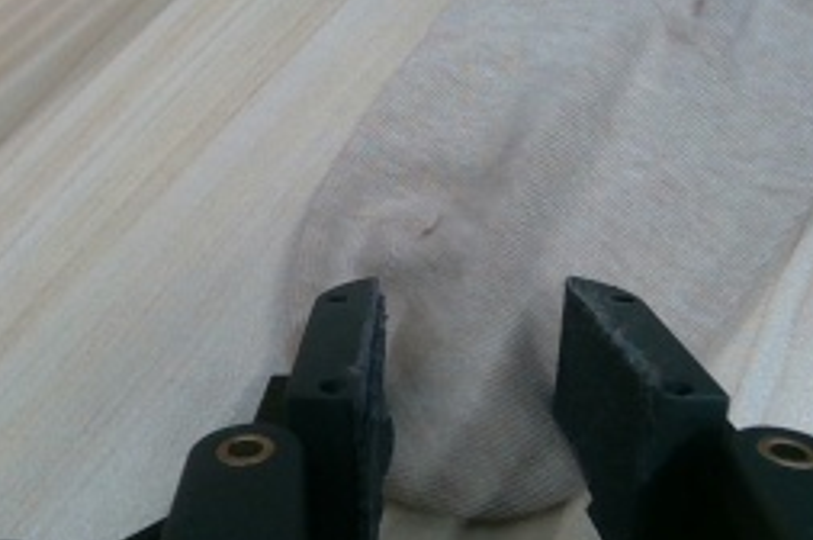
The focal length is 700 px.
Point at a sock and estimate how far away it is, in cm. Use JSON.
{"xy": [599, 200], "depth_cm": 13.1}
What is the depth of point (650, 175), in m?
0.134
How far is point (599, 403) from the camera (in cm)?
8.3
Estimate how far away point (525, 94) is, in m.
0.142
